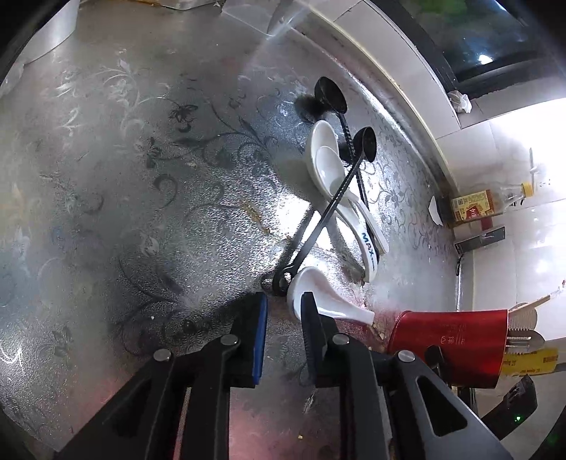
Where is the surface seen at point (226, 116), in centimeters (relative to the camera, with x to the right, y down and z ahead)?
(-4.0, -9.2, 13.6)

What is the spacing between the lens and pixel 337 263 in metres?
0.17

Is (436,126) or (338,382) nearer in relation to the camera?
(338,382)

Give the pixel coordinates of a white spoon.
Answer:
(318, 300)

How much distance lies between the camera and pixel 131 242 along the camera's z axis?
0.09 metres

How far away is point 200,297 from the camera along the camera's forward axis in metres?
0.11

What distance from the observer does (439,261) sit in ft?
1.14

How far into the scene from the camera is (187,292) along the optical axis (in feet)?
0.35

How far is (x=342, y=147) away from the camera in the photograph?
0.20 m

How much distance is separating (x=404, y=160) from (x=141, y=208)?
370 millimetres

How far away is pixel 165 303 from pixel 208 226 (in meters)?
0.05

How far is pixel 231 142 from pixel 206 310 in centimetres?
11.0

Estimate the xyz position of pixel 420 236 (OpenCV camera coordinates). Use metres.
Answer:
(0.218, -0.010, 0.292)

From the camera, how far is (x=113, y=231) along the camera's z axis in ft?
0.29

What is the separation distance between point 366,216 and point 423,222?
212 mm

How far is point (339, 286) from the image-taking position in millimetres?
171

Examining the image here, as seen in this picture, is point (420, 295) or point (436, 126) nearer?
point (420, 295)

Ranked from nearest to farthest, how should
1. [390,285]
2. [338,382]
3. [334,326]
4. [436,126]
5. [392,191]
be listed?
1. [338,382]
2. [334,326]
3. [390,285]
4. [392,191]
5. [436,126]
